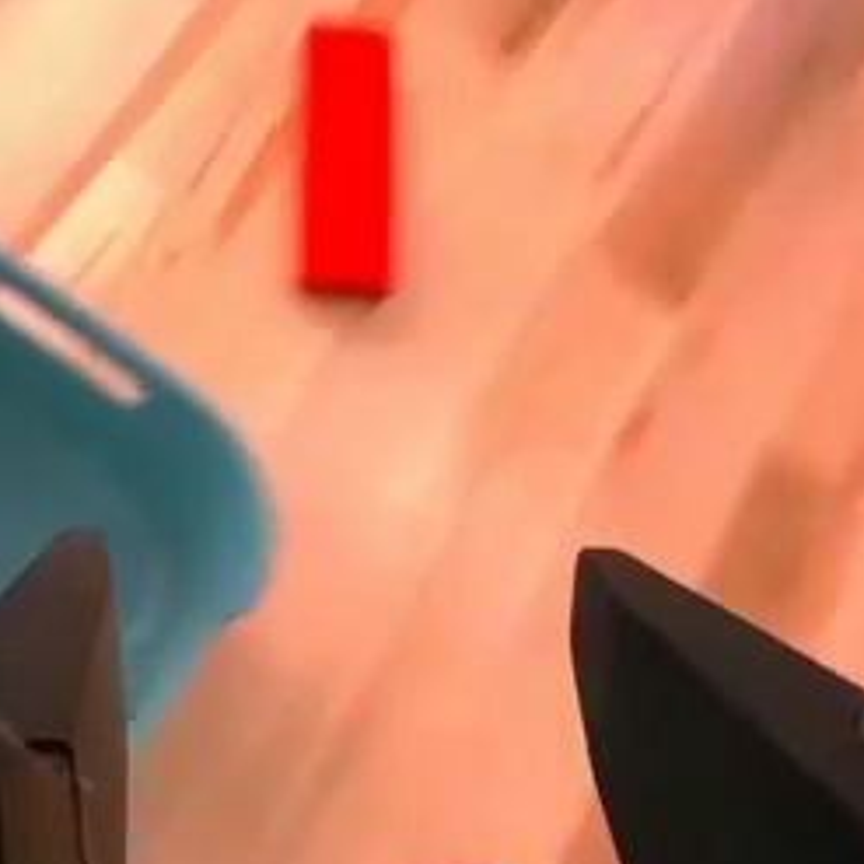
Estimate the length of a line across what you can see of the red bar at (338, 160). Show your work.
Physical size ≈ 2.7 cm
Edges: (306, 160), (393, 160)
Size in pixels = 393 - 306 = 87 px
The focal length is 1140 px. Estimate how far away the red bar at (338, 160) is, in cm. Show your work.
Depth = focal length × physical size / size in pixels = 1140 × 2.7 / 87 = 35.4 cm
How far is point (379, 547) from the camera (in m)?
0.335
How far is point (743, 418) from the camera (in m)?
0.373
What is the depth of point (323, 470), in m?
0.338
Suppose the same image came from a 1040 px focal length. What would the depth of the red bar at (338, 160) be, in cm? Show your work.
Depth = focal length × physical size / size in pixels = 1040 × 2.7 / 87 = 32.3 cm
